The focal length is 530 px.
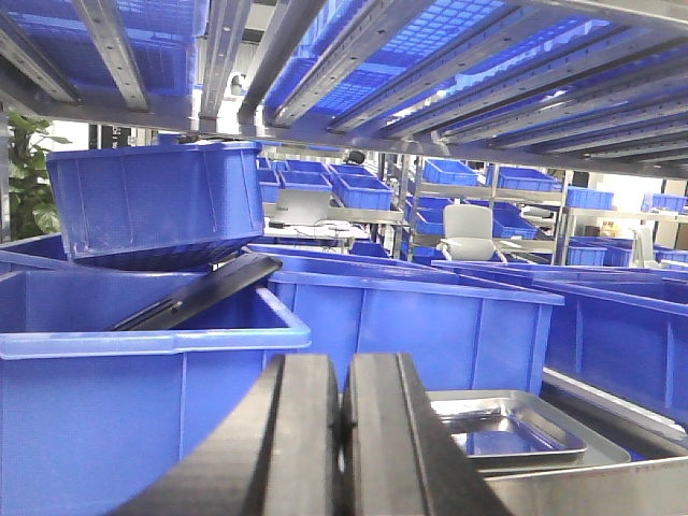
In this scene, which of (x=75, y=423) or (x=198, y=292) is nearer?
(x=75, y=423)

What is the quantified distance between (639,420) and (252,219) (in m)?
0.710

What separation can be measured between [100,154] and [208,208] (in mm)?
201

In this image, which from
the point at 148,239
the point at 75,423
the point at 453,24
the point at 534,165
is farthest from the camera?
the point at 534,165

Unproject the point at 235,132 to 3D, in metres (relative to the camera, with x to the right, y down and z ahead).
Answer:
(-0.240, -0.255, 1.333)

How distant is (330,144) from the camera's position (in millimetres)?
1403

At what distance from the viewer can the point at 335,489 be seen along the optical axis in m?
0.080

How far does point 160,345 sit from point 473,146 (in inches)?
48.08

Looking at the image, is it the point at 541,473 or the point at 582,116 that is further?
the point at 582,116

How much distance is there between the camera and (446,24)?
2.255 ft

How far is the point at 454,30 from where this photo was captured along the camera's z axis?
0.708 meters

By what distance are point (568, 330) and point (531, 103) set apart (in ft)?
1.478

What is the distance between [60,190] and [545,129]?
3.420ft

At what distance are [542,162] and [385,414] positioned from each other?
1.527 metres

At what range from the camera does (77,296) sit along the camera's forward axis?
0.879 m

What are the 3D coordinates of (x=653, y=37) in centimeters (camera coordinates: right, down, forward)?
(38.4, -23.6, 63.7)

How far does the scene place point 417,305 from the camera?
2.669 feet

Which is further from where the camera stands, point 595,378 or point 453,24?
point 595,378

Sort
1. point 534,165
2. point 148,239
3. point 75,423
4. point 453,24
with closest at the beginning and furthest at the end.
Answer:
1. point 75,423
2. point 453,24
3. point 148,239
4. point 534,165

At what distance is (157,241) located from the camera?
947 millimetres

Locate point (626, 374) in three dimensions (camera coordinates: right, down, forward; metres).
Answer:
(0.502, 0.240, 0.912)

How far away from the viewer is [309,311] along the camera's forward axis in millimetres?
778

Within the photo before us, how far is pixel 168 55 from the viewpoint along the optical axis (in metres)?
0.933
